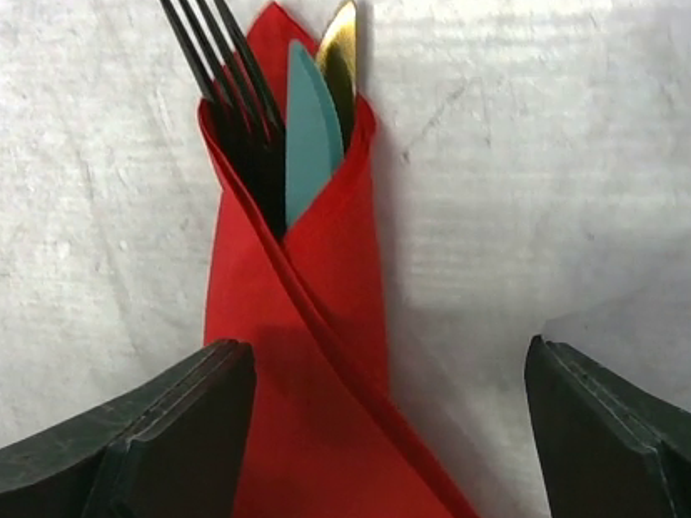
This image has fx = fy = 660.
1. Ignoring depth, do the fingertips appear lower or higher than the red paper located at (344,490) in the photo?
Higher.
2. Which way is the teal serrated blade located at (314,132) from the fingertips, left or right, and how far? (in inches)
Left: 0.5 in.
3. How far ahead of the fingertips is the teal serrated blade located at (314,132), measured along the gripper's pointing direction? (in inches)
1.3 in.
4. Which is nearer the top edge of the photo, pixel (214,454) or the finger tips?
The finger tips.
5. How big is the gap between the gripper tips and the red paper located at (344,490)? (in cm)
4.3 cm.
